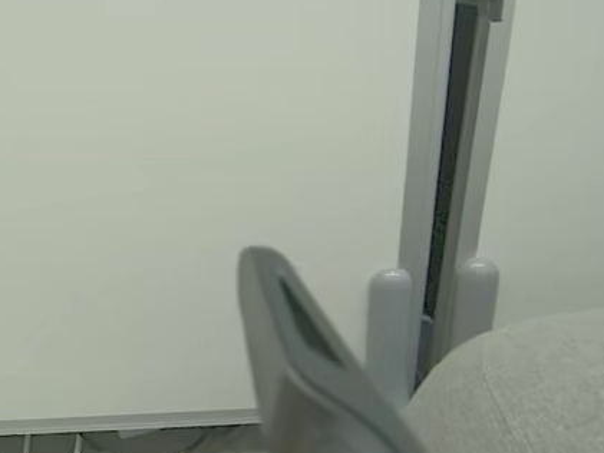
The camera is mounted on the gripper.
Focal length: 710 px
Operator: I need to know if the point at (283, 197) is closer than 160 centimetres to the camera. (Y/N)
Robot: Y
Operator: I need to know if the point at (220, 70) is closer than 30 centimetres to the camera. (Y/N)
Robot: N
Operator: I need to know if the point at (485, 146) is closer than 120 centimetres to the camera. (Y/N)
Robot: Y
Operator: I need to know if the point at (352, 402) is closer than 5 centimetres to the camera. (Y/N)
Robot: N
